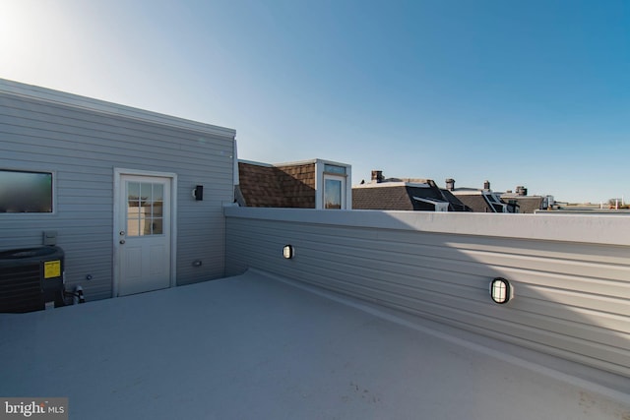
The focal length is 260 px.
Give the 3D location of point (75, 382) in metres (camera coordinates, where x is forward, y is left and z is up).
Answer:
(1.88, 1.71, -1.23)

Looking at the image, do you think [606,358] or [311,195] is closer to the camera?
[606,358]

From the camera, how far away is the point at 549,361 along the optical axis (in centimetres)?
207

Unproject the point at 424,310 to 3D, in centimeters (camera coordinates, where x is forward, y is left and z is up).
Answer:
(284, -119, -109)

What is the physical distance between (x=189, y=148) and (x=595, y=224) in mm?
5863

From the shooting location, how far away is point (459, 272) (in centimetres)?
255

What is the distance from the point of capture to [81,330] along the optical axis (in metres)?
2.71

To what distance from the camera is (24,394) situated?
1.75 meters

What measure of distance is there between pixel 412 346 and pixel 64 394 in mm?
2637

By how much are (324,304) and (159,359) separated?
190cm

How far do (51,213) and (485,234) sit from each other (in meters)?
5.74

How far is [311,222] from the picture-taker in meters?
3.93

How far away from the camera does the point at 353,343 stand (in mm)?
2445

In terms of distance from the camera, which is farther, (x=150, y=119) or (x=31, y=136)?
(x=150, y=119)

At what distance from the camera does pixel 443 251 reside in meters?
2.65

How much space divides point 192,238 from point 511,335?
17.3 ft

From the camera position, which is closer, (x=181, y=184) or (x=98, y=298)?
(x=98, y=298)

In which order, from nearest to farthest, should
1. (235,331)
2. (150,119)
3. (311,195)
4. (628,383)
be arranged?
1. (628,383)
2. (235,331)
3. (150,119)
4. (311,195)

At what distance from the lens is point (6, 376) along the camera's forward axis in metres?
1.94

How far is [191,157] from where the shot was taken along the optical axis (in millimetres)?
5355

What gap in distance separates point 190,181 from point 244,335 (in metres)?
3.77

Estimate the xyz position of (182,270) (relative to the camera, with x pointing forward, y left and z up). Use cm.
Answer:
(527, 266, -122)

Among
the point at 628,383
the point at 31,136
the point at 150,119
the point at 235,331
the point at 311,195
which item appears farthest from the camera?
the point at 311,195
